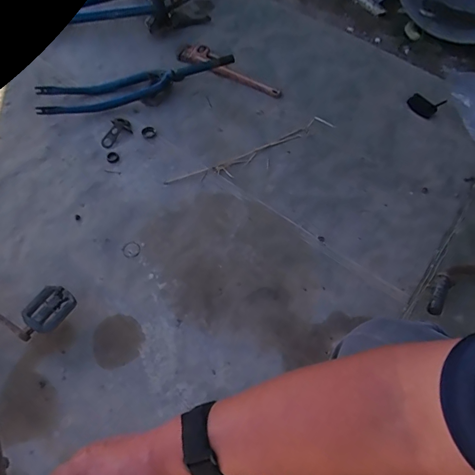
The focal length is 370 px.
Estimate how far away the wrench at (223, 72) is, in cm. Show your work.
Edges: (178, 52), (281, 91)
Physical size across the line of sight ≈ 36.8 cm
Size in the image = √((281 − 178)² + (91 − 52)²) = 110 px
Distance from the camera = focal length × physical size ÷ size in the image = 370 × 36.8 ÷ 110 = 123.8 cm
